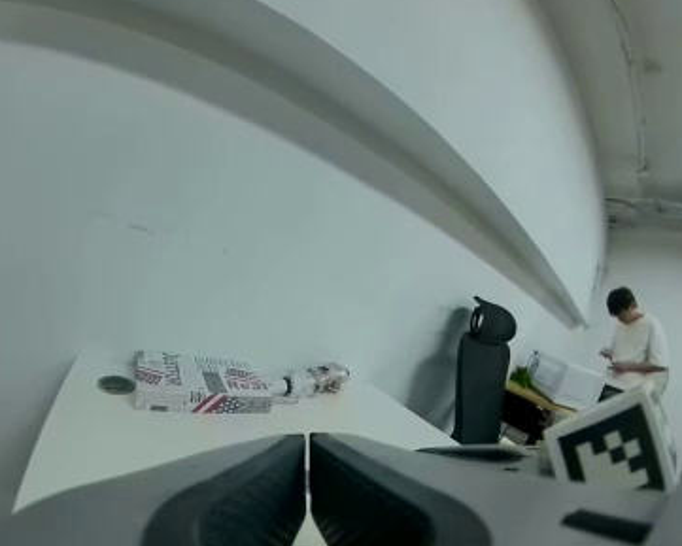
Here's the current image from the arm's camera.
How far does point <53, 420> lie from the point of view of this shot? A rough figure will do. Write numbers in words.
Twenty-four centimetres
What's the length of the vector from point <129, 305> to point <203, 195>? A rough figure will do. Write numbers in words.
Twenty-seven centimetres
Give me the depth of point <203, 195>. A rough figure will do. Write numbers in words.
Fifty-three centimetres
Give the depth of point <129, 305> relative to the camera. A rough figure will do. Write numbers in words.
Forty-seven centimetres
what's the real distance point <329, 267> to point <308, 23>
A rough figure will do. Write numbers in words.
Fifty-five centimetres
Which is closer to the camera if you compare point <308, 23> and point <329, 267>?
Point <308, 23>
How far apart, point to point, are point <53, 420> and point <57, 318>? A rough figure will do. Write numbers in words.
Twenty-three centimetres
